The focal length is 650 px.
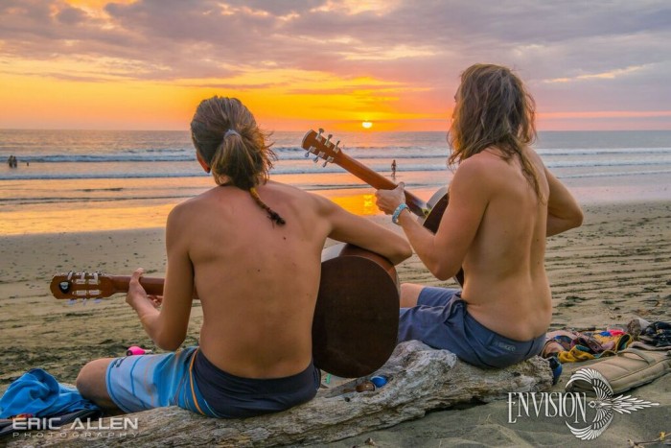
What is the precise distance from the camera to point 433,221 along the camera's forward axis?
391 cm

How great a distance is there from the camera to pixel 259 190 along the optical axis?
2740 mm

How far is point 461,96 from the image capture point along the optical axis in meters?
3.20

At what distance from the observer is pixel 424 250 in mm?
3168

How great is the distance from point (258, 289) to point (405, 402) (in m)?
1.11

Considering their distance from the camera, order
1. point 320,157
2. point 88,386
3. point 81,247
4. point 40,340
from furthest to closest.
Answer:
1. point 81,247
2. point 40,340
3. point 320,157
4. point 88,386

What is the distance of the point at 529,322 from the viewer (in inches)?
127

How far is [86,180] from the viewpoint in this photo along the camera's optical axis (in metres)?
18.9

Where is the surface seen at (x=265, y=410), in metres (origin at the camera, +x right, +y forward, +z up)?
(-0.31, 2.88, -0.83)

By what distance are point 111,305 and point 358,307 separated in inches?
174

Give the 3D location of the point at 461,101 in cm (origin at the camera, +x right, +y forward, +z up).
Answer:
(63, 321, 61)

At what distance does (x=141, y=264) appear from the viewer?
9.06 metres

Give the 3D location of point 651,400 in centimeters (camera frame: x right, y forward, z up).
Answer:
(165, 337, -92)

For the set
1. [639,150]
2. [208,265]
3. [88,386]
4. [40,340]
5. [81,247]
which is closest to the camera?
[208,265]

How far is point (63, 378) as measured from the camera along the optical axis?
4602 millimetres

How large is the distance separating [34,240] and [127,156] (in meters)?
16.4

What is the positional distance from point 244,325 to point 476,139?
1431mm

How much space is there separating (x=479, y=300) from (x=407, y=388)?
569 mm

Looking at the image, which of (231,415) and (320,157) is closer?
(231,415)

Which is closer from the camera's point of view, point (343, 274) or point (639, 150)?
point (343, 274)

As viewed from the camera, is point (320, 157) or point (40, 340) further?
point (40, 340)

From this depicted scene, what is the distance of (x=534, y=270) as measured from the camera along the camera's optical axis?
3207mm

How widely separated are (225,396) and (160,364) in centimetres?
42
